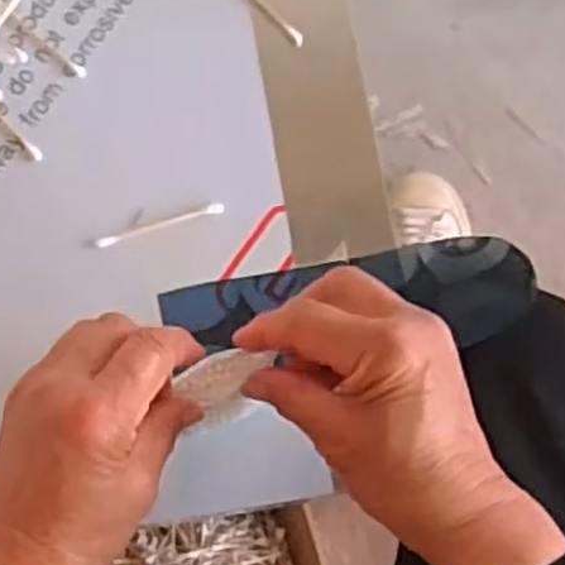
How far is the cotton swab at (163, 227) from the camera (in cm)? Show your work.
Edge pixels: (91, 245), (224, 206)
Real size ≈ 7.6 cm
Size in pixels = √((224 - 91)² + (245 - 206)²) = 139 px
Focal length ≈ 890 px
Depth = focal length · real size / size in pixels = 890 · 7.6 / 139 = 48.7 cm
